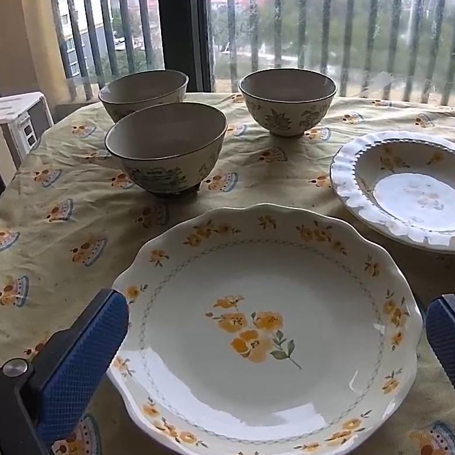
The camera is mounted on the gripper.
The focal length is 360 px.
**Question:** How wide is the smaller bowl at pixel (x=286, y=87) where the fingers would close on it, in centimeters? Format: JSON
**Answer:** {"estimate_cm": 10}

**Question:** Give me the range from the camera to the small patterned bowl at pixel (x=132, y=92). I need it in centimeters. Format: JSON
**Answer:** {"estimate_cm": 49}

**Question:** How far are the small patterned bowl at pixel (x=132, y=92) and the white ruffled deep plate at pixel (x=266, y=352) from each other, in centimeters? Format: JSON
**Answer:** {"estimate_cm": 42}

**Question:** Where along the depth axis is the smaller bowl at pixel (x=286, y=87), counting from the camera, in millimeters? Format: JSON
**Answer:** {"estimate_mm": 499}

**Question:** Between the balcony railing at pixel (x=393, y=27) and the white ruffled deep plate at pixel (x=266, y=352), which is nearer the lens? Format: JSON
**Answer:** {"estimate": "white ruffled deep plate"}

